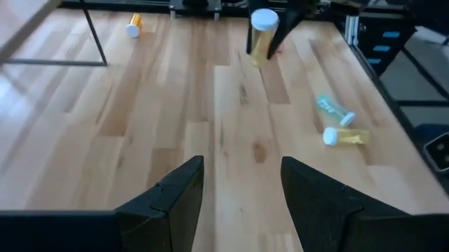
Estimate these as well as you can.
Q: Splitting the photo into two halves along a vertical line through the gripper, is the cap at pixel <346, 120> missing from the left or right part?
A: left
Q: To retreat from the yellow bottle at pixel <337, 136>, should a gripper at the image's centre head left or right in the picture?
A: left
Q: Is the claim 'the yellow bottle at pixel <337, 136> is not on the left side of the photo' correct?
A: yes
